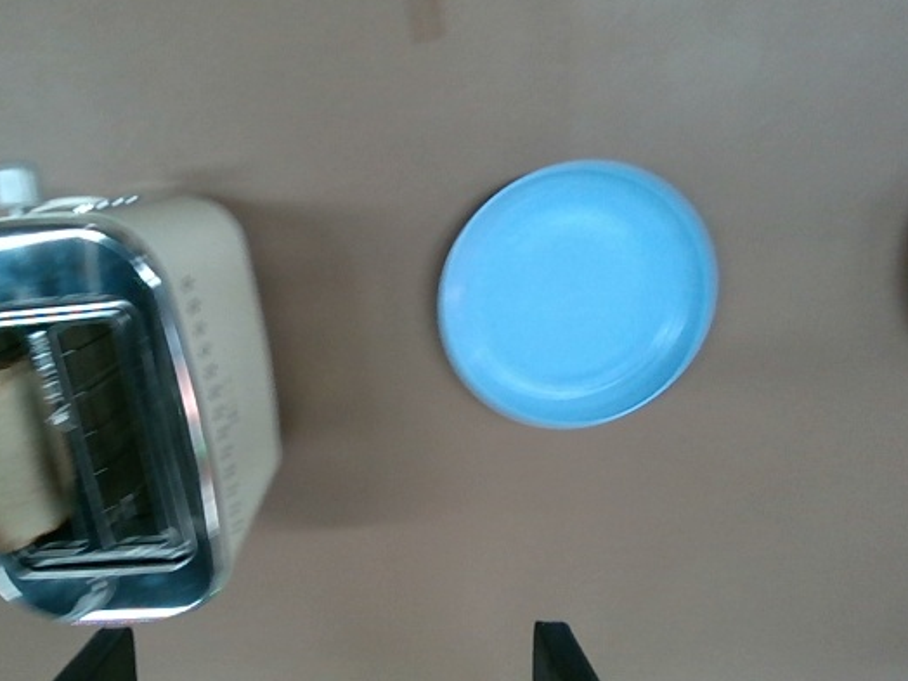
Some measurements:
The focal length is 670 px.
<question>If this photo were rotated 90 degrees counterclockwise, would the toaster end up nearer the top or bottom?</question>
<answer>Bottom</answer>
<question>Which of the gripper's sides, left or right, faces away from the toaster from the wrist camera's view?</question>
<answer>Right</answer>
